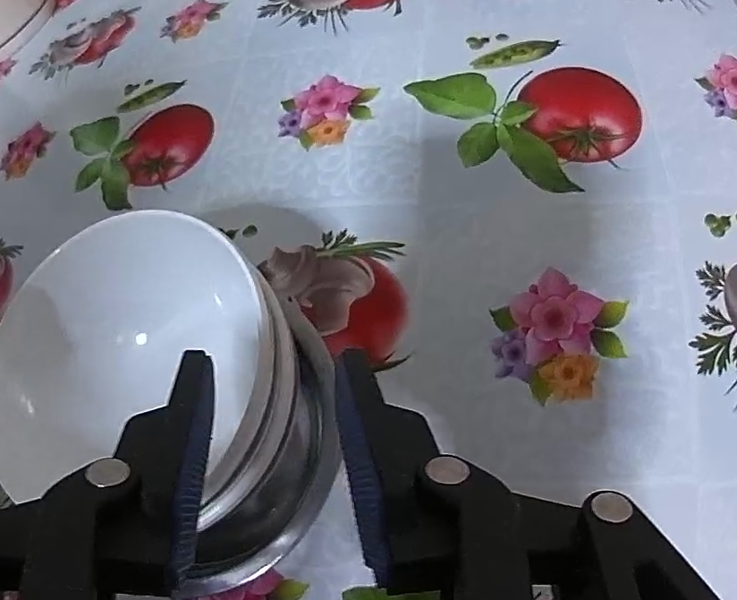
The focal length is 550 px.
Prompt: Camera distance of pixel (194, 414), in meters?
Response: 0.096m

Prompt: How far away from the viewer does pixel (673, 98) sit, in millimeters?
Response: 250mm

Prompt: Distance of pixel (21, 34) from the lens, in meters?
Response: 0.437m

